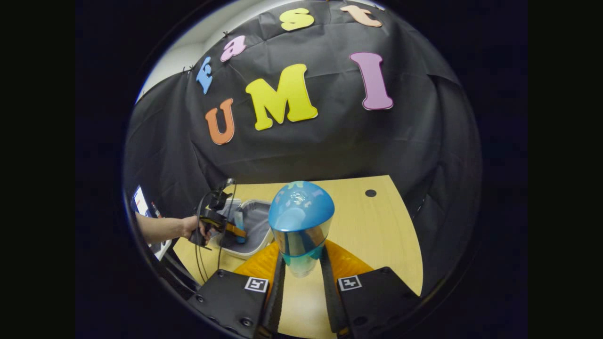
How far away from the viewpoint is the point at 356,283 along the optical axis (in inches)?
2.54

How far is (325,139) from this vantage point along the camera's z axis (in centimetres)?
74.7

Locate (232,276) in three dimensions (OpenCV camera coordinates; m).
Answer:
(-0.041, 0.063, 0.070)

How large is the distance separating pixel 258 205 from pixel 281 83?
0.69m

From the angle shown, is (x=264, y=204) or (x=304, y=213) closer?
(x=304, y=213)

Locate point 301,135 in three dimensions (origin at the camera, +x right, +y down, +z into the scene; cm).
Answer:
(1.2, -28.4, 76.7)

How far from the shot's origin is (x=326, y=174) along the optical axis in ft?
2.89

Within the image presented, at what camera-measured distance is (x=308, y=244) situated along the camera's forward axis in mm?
85

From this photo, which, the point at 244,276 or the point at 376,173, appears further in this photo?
the point at 376,173

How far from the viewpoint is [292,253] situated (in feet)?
0.30

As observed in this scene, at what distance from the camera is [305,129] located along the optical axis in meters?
0.74

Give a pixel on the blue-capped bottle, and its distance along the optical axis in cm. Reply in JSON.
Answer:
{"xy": [301, 221], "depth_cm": 7.5}

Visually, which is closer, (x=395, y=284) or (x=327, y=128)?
(x=395, y=284)

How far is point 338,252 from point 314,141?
0.73 m

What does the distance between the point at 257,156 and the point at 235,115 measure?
0.33 meters

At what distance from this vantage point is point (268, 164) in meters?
0.93

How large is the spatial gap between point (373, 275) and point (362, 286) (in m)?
0.01

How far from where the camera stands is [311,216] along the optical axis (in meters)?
0.08
